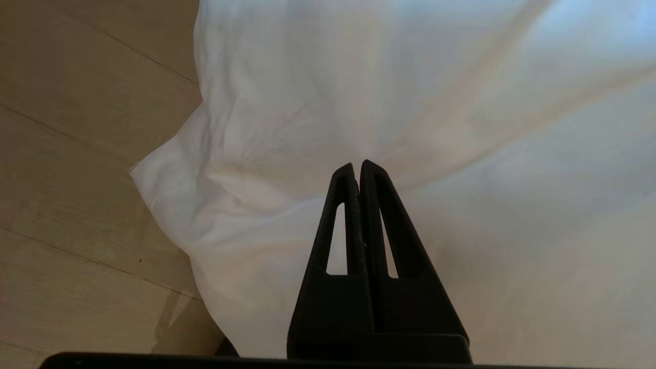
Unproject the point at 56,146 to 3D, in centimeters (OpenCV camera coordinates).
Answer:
(-51.3, -8.3, 60.4)

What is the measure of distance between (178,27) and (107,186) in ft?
1.103

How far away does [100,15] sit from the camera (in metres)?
0.581

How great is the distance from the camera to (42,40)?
1.857ft

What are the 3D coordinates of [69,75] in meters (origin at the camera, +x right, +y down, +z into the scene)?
(-0.475, -0.209, 0.586)

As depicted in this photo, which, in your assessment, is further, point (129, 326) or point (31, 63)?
point (129, 326)

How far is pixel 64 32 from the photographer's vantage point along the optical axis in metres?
0.572

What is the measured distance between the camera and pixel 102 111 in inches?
24.04

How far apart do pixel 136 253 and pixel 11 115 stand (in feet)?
1.072

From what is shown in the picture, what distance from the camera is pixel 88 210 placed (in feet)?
2.096

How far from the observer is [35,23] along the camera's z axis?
1.834ft

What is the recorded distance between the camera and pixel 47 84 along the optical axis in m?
0.580

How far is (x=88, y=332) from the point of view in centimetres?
67.8

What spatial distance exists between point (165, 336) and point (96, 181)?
36.5 centimetres

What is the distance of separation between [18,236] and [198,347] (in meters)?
0.417
